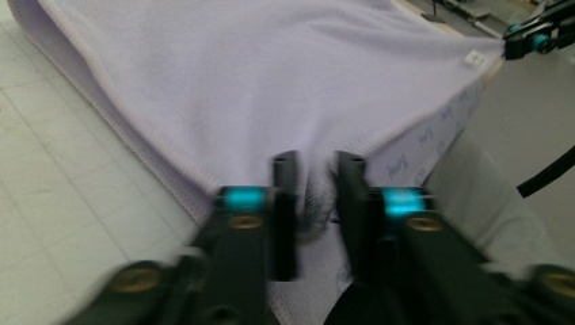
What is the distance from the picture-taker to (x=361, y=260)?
82 mm

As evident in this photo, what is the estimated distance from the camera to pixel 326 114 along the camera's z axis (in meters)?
0.191

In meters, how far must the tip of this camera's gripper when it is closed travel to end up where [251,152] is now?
0.056

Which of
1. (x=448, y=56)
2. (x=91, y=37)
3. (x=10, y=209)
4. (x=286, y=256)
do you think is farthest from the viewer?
(x=448, y=56)

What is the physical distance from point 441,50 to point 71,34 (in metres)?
0.303

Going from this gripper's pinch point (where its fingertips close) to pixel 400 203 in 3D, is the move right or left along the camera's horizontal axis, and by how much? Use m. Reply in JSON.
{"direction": "right", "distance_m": 0.020}

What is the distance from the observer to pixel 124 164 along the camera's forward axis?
0.474 feet

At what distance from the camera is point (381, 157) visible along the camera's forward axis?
0.583 ft

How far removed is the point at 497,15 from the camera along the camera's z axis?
300.0 centimetres

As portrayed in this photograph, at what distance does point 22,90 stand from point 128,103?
0.190 feet

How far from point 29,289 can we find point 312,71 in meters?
0.196

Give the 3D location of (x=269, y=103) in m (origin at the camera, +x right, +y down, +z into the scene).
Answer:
(-0.012, -0.038, 0.188)

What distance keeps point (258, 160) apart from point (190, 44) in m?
0.104

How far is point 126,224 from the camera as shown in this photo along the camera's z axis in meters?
0.127

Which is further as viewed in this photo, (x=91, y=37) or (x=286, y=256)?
(x=91, y=37)

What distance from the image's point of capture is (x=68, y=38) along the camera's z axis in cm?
16.9

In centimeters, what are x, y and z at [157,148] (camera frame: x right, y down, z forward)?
(-5.8, -0.6, 13.2)

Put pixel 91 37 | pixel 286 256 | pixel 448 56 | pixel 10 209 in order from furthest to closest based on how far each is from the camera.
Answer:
pixel 448 56
pixel 91 37
pixel 10 209
pixel 286 256

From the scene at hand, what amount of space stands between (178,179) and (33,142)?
0.073 metres

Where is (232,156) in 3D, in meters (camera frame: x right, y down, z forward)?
(-0.028, -0.003, 0.150)

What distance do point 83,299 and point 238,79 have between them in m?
0.142

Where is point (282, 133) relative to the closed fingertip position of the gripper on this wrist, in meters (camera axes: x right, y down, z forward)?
(-0.013, -0.025, 0.061)

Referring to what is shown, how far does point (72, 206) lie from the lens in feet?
0.410

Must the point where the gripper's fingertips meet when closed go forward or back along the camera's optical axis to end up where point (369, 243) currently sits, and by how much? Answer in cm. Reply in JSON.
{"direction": "back", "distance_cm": 3.3}

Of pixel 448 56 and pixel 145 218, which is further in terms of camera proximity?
pixel 448 56

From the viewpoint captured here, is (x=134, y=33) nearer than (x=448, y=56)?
Yes

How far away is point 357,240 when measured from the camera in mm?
82
